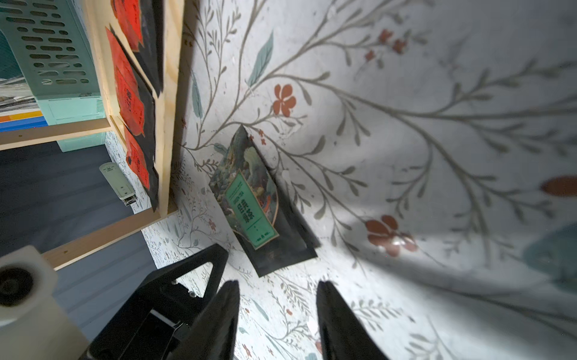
Query: If the end effector should aim straight at the green tea bag at pixel (259, 212), what in-plane move is needed?
Result: 0.6 inches to the left / 0.2 inches up.
Query: what depth is the green tea bag at pixel (259, 212) at
1: 9.4 inches
2: 5.5 inches
Result: 2
